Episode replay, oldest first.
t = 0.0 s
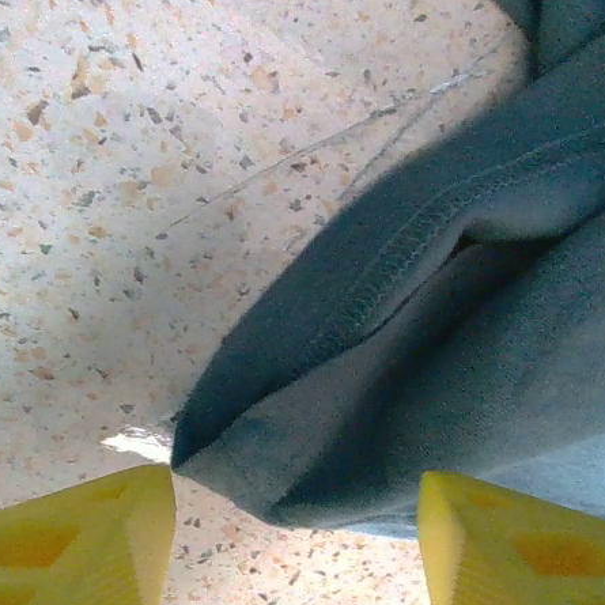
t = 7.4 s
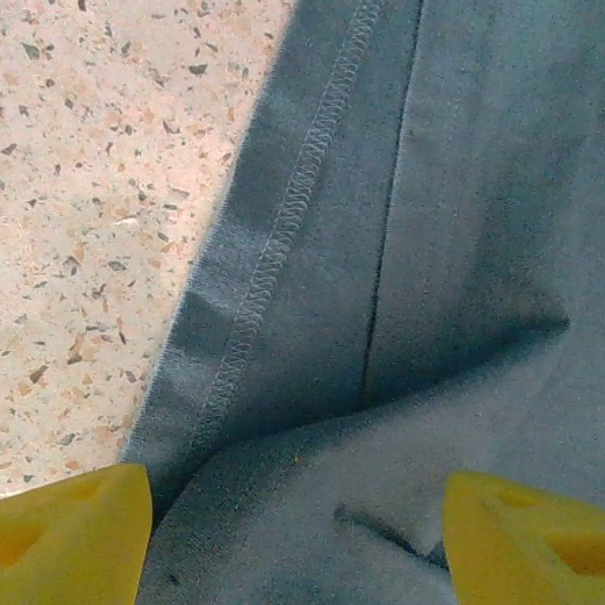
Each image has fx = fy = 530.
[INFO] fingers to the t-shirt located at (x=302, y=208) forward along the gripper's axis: 7 centimeters
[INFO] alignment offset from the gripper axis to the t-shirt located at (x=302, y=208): Right: 0 centimeters / up: 3 centimeters
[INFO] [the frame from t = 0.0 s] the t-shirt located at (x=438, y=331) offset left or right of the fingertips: Right: 3 centimeters
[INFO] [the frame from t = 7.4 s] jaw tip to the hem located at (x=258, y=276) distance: 6 centimeters
